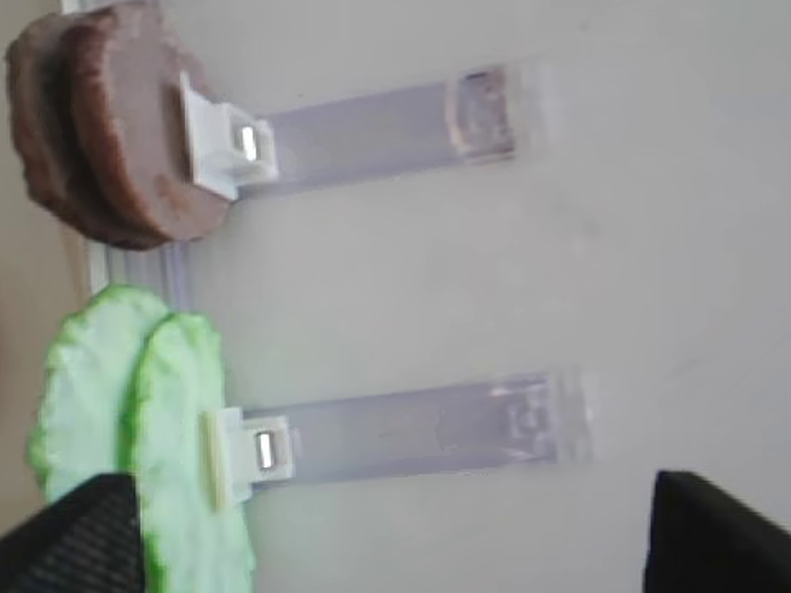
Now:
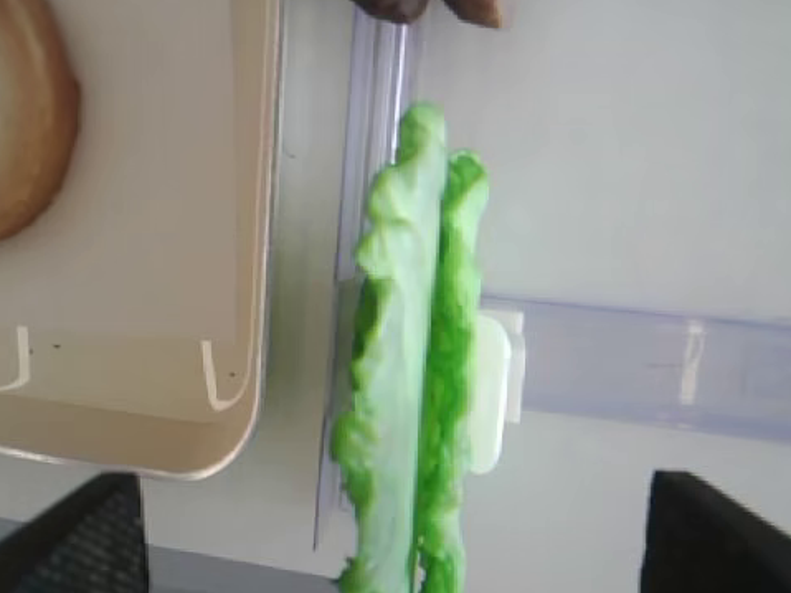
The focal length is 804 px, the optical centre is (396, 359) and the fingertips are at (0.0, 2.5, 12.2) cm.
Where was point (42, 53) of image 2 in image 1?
out of view
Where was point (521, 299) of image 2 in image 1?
[287, 406]
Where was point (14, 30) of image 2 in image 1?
out of view
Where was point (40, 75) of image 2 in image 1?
out of view
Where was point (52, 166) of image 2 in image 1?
out of view
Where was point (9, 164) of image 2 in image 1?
out of view
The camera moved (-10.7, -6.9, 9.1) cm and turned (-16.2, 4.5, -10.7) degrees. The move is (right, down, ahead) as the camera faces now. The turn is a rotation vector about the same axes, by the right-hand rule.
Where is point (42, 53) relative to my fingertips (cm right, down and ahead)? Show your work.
Same point in image 1: out of view, so can't triangulate
Depth ≈ 23.5 cm
Right of the camera ≈ -10.2 cm
Down from the camera ≈ -8.8 cm
From the fingertips = (right, down, depth) - fingertips = (-10.2, -8.8, 23.5) - (0.0, 2.5, 12.2) = (-10.2, -11.3, 11.3) cm
Is that point where the fingertips would close? no
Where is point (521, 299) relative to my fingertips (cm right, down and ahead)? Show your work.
Same point in image 1: (287, 406)
Lens distortion: small
Corrected for the turn = (287, 406) rotated by (16.2, -4.5, 10.7) degrees = (233, 147)
Disparity in x = 233 - 521 = -288 px
Pixels from centre = 233 - 396 = -163 px
Depth = (focal length * move right - pixels from centre * move ahead) / disparity = (804 * (-10.7) - (-163) * 9.1) / (-288) = (-8602.8 - (-1483.3)) / (-288) = -7119.5 / (-288) = 24.7 cm
Right of the camera = (x - centre x) * depth / focal length = (521 - 396) * 24.7 / 804 = 3.8 cm
Down from the camera = (y - centre y) * depth / focal length = (299 - 359) * 24.7 / 804 = -1.8 cm
From the fingertips = (right, down, depth) - fingertips = (3.8, -1.8, 24.7) - (0.0, 2.5, 12.2) = (3.8, -4.3, 12.5) cm
Is that point where the fingertips would close? no
